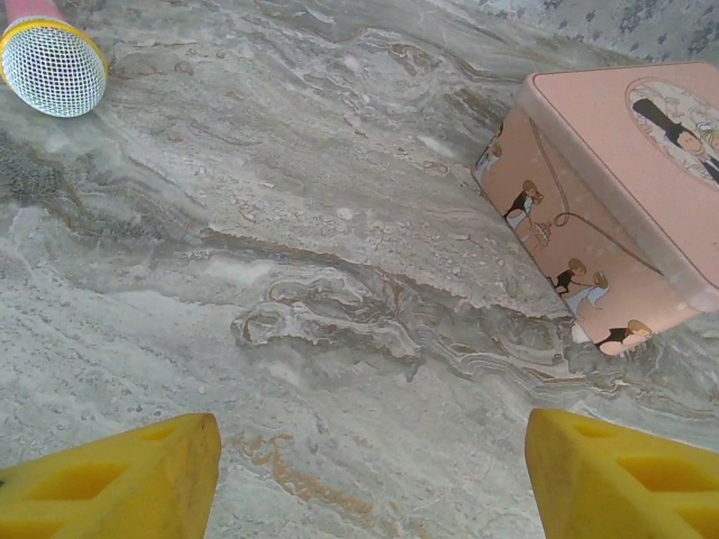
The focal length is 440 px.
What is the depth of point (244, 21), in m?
0.374
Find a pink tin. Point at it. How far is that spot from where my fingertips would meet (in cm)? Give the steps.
Where the fingertips would meet: pixel (371, 435), depth ~ 9.3 cm
Pink tin: pixel (600, 165), depth ~ 25.4 cm
Forward = object depth - fingertip depth = 25.4 - 9.3 = 16.1 cm
Right of the fingertips ~ 13.5 cm
Down from the fingertips ~ -9.6 cm
Distance = sqrt(forward**2 + right**2 + down**2) = sqrt(16.1**2 + 13.5**2 + (-9.6)**2) = 23.1 cm
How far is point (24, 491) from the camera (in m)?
0.062
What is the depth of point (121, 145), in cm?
27.1
